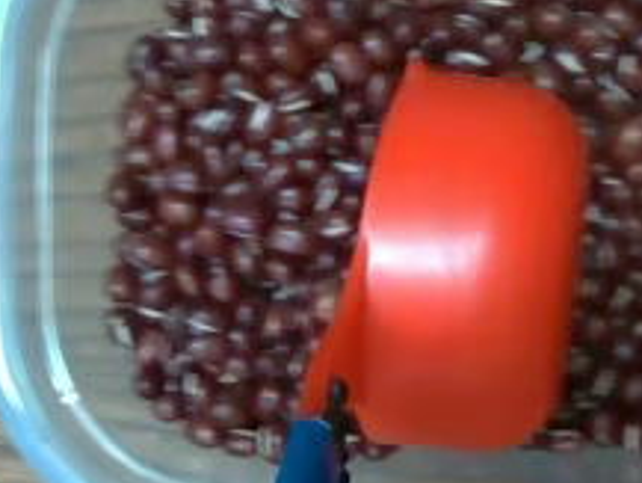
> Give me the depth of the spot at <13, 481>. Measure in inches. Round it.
I'd estimate 9 in.
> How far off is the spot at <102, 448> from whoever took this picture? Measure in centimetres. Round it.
The spot at <102, 448> sits about 15 cm away.
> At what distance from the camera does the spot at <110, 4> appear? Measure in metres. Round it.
0.16 m from the camera.
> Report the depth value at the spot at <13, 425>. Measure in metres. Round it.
I'd estimate 0.15 m.
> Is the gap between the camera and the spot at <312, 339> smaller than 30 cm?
Yes
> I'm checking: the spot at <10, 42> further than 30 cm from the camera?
No
